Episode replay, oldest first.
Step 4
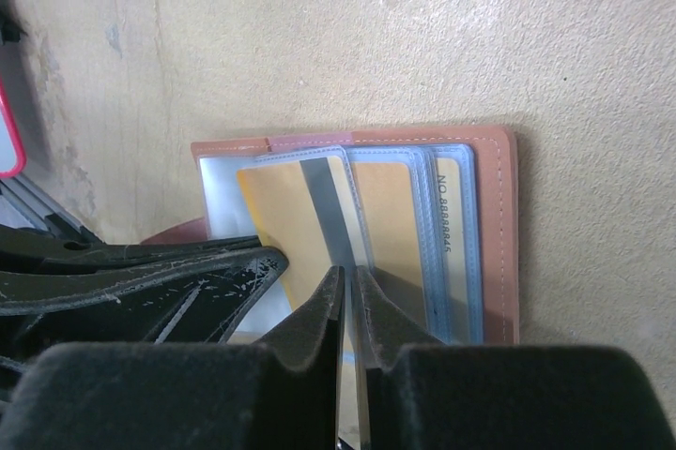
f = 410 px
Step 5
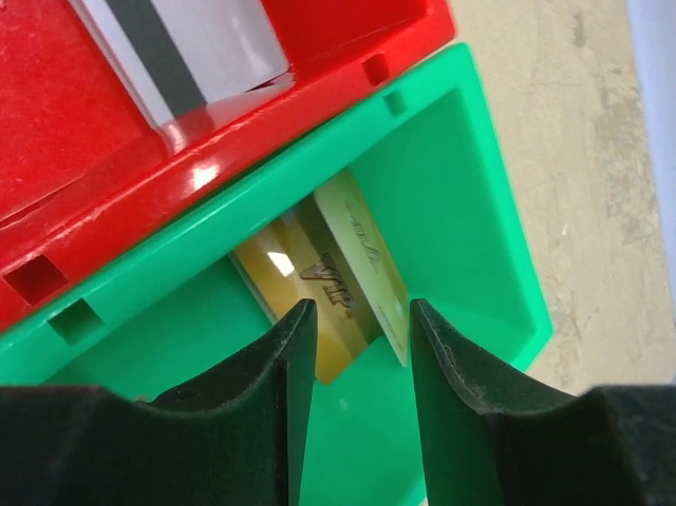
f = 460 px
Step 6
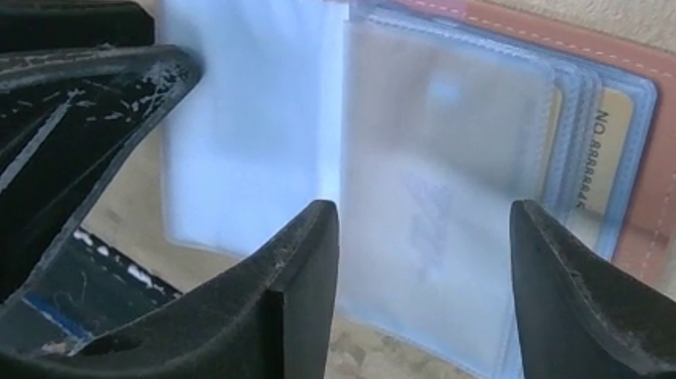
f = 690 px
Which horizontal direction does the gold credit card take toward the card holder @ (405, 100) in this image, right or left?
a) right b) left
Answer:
b
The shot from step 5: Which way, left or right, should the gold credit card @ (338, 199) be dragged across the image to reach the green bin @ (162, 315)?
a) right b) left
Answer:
b
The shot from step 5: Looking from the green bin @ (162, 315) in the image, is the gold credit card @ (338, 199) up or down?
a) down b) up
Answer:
b
